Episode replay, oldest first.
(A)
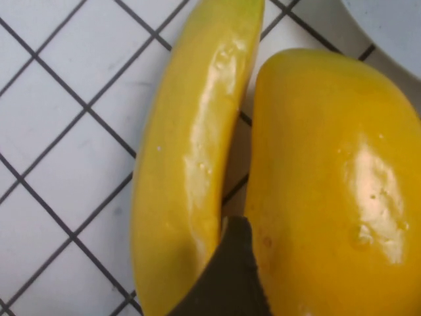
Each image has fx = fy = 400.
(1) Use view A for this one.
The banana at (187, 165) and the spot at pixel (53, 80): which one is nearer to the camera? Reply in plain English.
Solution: The banana at (187, 165) is in front.
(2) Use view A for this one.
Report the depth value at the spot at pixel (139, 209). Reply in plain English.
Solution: 14.7 centimetres.
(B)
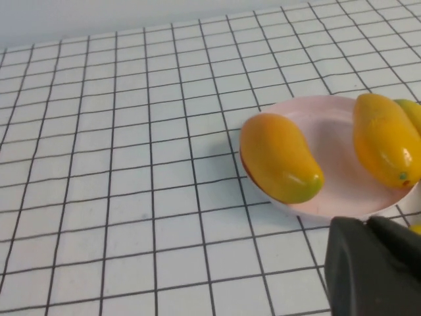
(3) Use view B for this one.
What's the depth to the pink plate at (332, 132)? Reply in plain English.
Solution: It's roughly 47.3 centimetres from the lens.
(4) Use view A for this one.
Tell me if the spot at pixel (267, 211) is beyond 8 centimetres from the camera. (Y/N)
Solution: Y
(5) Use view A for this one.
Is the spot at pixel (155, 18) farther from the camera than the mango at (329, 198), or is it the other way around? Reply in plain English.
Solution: The spot at pixel (155, 18) is farther.
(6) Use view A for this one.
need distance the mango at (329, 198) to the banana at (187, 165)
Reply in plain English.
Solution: Estimated: 5.4 centimetres.
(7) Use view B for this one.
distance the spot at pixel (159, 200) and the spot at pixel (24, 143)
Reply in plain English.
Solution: My estimate is 21.9 centimetres.
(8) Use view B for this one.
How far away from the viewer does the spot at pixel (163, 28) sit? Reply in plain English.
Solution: About 69.8 centimetres.
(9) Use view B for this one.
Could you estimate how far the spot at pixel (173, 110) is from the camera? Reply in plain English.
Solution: That's 53.5 centimetres.
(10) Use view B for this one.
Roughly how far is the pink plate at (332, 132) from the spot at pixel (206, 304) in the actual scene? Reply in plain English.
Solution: The distance is about 25.3 centimetres.
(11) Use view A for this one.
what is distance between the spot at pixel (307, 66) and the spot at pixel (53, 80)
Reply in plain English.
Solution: I get 13.2 centimetres.
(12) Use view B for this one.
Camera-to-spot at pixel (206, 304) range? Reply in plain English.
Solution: 34.4 centimetres from the camera.
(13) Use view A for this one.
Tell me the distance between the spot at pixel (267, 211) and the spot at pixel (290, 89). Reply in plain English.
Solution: Straight line: 3.8 centimetres.
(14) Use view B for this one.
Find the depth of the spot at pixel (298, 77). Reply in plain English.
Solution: Depth: 55.7 centimetres.
